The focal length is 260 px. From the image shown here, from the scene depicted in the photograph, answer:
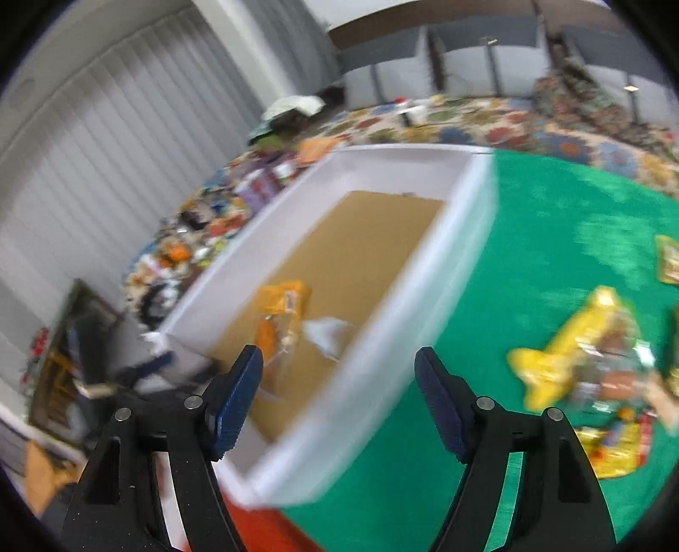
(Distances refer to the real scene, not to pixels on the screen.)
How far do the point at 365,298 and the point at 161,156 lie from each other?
2.71 meters

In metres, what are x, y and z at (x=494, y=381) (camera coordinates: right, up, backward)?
(0.160, -0.102, -0.215)

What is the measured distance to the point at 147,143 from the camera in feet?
5.91

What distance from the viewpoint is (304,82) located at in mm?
1337

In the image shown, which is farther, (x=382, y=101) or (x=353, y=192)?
(x=382, y=101)

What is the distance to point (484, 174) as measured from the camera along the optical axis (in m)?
0.29

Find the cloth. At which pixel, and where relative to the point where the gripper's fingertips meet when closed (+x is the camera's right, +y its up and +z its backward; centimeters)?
[552,238], offset (30.4, 9.7, -14.4)

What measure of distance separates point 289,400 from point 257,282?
0.752 ft

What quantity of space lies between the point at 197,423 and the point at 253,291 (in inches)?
15.96

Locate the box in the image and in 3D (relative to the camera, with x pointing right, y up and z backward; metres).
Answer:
(382, 340), at (0.037, -0.047, -0.202)

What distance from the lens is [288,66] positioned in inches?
48.44

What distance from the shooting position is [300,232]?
1.610ft

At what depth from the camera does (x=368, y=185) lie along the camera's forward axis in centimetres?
49.7

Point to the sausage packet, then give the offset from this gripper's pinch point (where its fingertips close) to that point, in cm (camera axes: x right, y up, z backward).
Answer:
(278, 314), offset (-8.8, -1.5, -26.3)

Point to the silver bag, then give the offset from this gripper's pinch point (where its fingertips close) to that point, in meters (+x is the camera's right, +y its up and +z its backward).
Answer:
(329, 336), offset (-0.009, -0.034, -0.200)

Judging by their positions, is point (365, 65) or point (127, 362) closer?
point (365, 65)

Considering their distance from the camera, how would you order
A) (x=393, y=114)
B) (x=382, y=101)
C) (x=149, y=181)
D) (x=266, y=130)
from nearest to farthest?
(x=393, y=114) < (x=382, y=101) < (x=266, y=130) < (x=149, y=181)

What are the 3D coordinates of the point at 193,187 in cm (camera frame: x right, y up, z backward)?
(-149.5, 97.6, -233.5)

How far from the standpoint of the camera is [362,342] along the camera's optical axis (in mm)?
204

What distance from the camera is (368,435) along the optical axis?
0.24 metres

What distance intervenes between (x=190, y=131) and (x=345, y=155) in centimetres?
254.3
